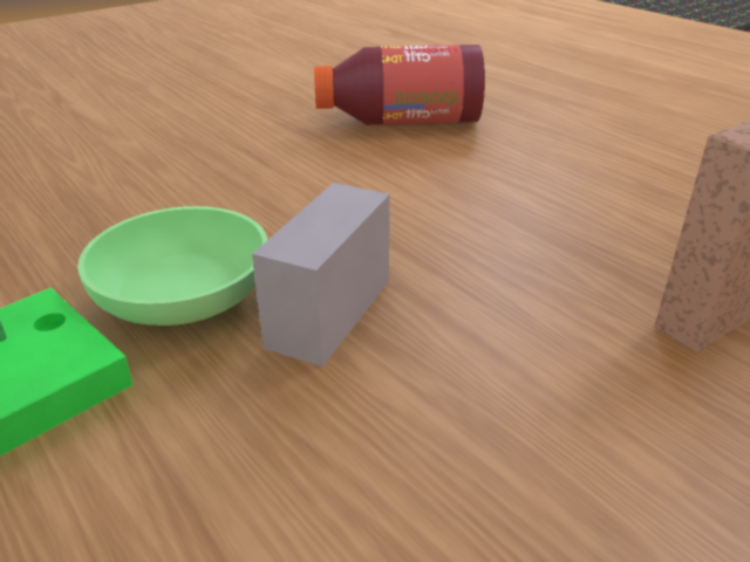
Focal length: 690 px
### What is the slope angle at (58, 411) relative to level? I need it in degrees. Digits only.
90

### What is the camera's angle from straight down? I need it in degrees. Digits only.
56

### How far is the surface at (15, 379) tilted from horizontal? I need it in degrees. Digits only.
0

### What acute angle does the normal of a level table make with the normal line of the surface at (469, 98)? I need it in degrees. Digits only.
86

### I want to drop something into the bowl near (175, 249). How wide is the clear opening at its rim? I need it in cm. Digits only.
8

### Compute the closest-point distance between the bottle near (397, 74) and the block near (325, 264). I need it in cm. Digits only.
17

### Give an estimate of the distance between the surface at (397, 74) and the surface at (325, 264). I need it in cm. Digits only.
25

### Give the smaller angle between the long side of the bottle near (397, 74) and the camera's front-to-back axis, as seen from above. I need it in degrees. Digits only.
87

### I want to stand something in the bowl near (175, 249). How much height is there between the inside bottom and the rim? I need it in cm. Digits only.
2

